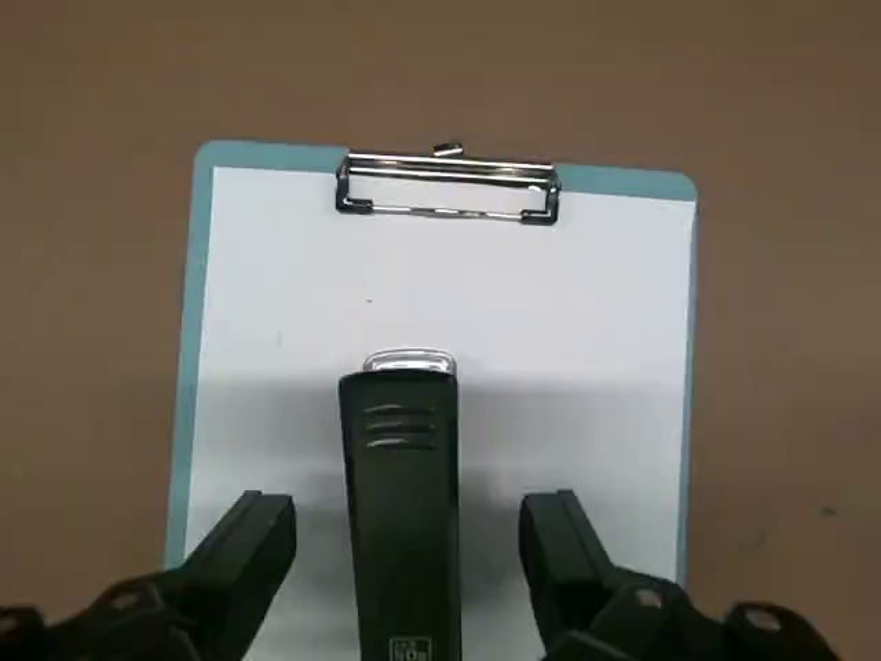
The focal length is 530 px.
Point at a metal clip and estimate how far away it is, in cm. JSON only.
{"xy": [448, 165], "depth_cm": 22.9}
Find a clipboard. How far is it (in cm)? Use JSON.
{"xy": [548, 274], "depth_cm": 23.2}
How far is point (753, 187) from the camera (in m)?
0.239
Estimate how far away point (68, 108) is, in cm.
23.0
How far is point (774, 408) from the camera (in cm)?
23.6
